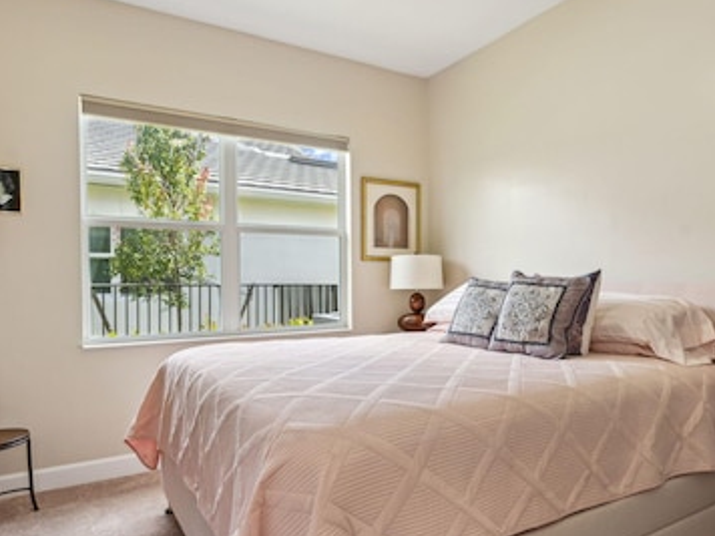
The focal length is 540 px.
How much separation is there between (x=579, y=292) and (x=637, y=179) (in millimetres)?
840

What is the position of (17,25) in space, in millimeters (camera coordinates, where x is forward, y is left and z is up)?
(3207, 1830, 1321)

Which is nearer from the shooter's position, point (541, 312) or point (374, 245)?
point (541, 312)

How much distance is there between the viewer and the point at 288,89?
3914mm

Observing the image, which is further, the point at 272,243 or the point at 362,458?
the point at 272,243

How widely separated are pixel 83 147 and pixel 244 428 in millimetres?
2620

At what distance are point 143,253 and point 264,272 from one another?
792 mm

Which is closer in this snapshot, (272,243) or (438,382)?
(438,382)

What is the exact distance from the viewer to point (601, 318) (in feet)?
7.77

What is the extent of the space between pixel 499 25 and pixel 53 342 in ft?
11.0

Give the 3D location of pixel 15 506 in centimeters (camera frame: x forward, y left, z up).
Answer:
(294, 174, -124)

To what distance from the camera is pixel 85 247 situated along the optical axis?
11.2ft

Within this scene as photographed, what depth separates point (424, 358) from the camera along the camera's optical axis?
2.23 metres

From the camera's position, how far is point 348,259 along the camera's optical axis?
13.8ft

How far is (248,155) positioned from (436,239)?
160cm

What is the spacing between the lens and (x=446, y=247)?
4.28 metres

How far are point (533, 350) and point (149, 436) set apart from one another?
179 cm

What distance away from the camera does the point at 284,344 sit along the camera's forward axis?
110 inches

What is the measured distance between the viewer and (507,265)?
3.64m

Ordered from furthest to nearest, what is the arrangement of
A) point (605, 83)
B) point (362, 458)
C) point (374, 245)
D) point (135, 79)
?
point (374, 245), point (135, 79), point (605, 83), point (362, 458)

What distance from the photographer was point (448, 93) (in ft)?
13.9

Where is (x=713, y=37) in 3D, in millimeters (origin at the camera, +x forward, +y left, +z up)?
(2394, -1683, 1084)

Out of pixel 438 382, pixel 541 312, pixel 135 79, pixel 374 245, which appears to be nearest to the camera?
pixel 438 382
